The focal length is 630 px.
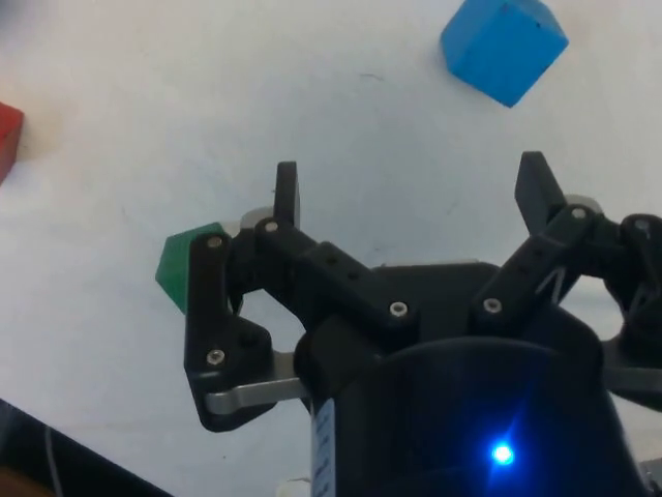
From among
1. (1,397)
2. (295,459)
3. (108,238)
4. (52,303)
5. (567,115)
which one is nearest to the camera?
(567,115)

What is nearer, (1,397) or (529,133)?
(529,133)

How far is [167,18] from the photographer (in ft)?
1.314

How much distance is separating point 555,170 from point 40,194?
0.398 metres

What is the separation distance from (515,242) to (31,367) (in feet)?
1.610

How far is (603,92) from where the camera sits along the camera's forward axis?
0.434 m

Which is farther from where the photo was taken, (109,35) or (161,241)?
(161,241)

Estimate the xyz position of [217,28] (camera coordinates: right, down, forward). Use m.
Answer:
(-0.074, -0.148, 0.405)

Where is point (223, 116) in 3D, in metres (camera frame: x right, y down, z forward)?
(-0.077, -0.101, 0.447)

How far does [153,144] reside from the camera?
1.522ft

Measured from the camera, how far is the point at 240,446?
75.4cm

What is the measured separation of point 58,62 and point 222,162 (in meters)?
0.126

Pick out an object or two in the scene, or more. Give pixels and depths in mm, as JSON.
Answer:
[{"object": "blue cube", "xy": [504, 46], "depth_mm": 359}]

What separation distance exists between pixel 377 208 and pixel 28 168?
0.268 meters

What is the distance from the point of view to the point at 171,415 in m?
0.709

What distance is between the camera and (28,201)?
0.502 metres

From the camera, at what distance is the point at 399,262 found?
54.3 centimetres

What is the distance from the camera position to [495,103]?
0.439 m
